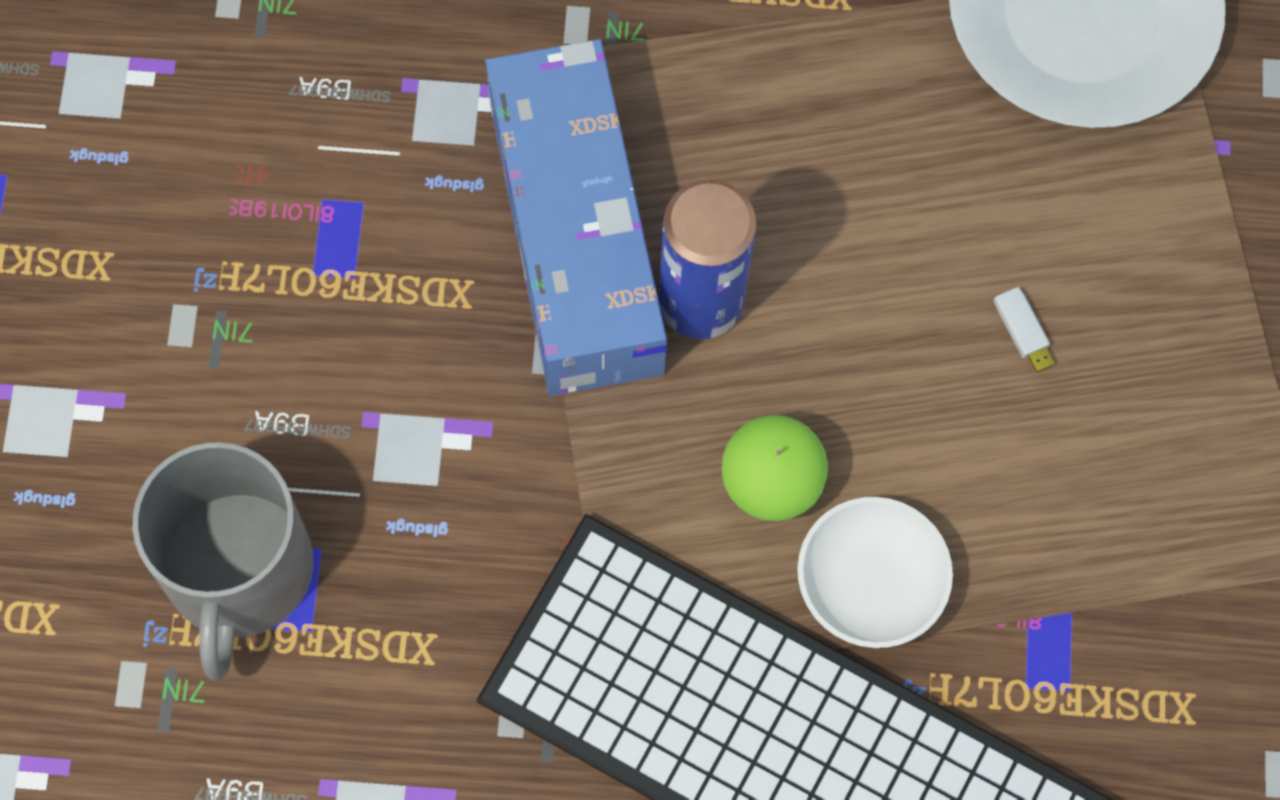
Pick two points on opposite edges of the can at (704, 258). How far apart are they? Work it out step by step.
Physical size ≈ 5.1 cm
Endpoints: (662, 254), (749, 264)
Size in pixels = sqrt((749 - 662)^2 + (264 - 254)^2) = 88 px
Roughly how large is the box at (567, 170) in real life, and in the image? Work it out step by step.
Physical size ≈ 21.0 cm
Endpoints: (543, 49), (610, 384)
Size in pixels = sqrt((610 - 543)^2 + (384 - 49)^2) = 342 px
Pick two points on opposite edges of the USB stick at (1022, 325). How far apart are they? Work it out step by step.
Physical size ≈ 5.3 cm
Endpoints: (1005, 293), (1045, 368)
Size in pixels = sqrt((1045 - 1005)^2 + (368 - 293)^2) = 85 px
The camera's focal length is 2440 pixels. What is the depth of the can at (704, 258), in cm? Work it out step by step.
Distance from the camera = focal length * physical size / size in pixels = 2440 * 5.1 / 88 = 141.4 cm
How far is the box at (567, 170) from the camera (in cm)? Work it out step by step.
Distance from the camera = focal length * physical size / size in pixels = 2440 * 21.0 / 342 = 149.8 cm
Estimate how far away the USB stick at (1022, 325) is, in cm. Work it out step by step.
Distance from the camera = focal length * physical size / size in pixels = 2440 * 5.3 / 85 = 152.1 cm
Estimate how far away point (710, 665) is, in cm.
143.7
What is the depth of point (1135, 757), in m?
1.44
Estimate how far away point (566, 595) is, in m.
1.45
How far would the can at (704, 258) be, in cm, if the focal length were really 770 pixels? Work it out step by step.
Distance from the camera = focal length * physical size / size in pixels = 770 * 5.1 / 88 = 44.6 cm
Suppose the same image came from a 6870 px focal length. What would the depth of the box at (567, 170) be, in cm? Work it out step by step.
Distance from the camera = focal length * physical size / size in pixels = 6870 * 21.0 / 342 = 421.8 cm
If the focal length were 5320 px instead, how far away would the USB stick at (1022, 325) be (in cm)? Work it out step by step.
Distance from the camera = focal length * physical size / size in pixels = 5320 * 5.3 / 85 = 331.7 cm
